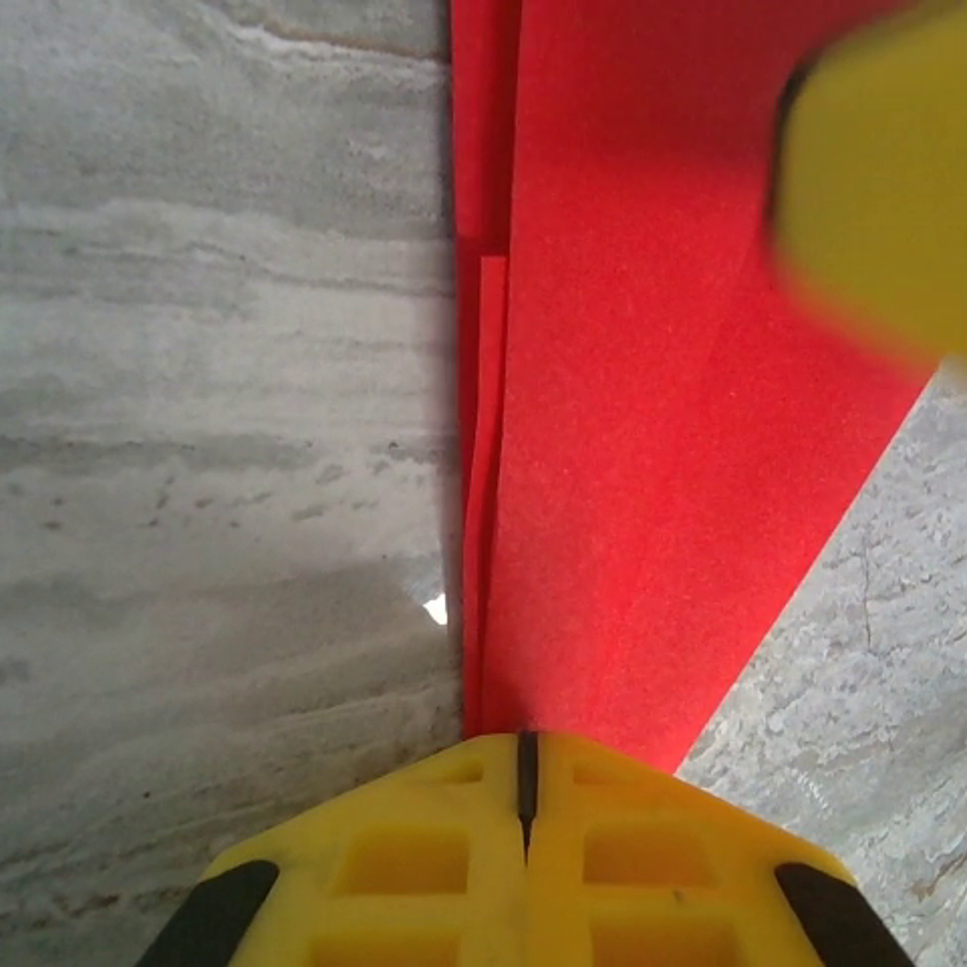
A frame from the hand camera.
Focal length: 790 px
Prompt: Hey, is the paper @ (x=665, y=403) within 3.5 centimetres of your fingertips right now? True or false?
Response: false

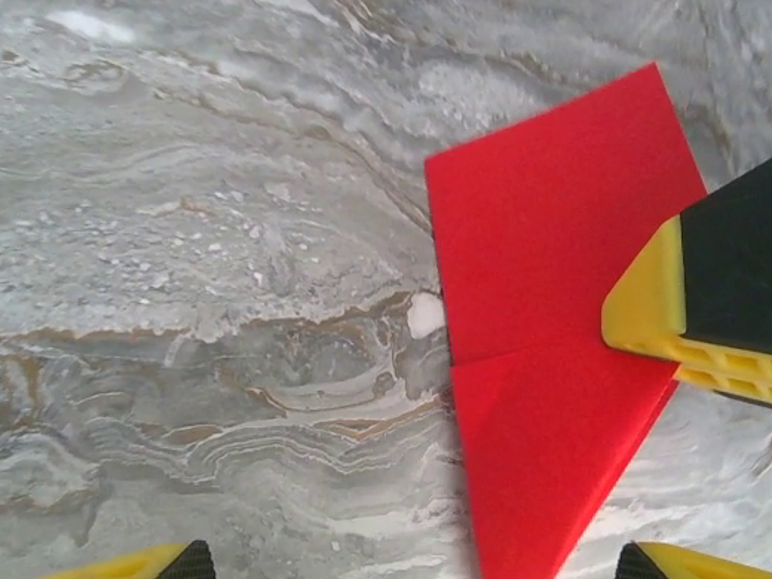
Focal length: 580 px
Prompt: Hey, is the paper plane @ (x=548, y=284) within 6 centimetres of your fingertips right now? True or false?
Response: false

